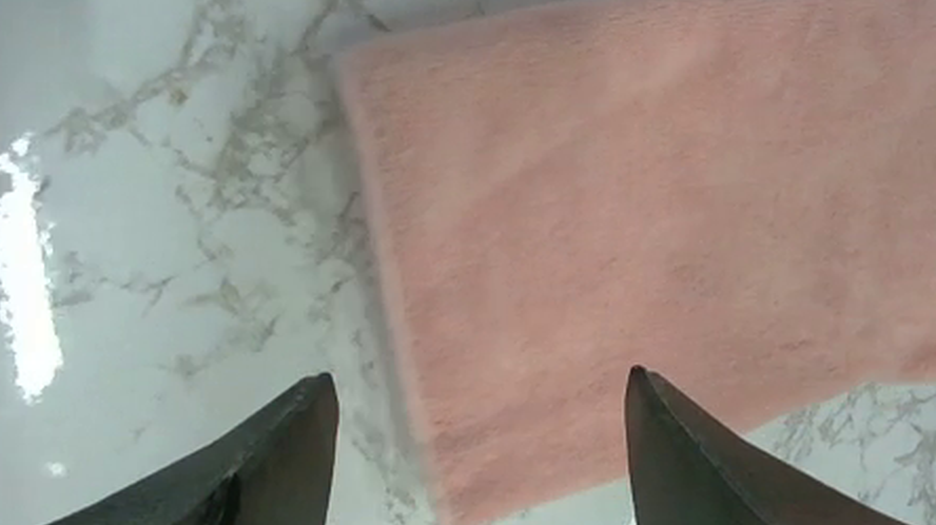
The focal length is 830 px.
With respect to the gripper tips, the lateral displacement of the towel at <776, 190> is 11 cm right.
